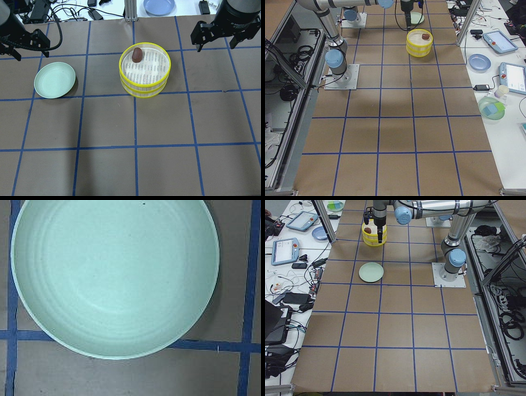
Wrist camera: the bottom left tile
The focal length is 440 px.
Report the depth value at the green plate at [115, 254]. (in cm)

Roughly 44.9 centimeters from the viewpoint.

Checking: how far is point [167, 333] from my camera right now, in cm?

Somewhere near 43.6 centimeters.

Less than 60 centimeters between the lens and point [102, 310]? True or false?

true

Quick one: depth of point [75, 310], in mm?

Point [75, 310] sits about 452 millimeters away.

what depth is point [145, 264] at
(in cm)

Somewhere near 44.7 centimeters.

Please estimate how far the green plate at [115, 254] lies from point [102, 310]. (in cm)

Approximately 5.9 centimeters.

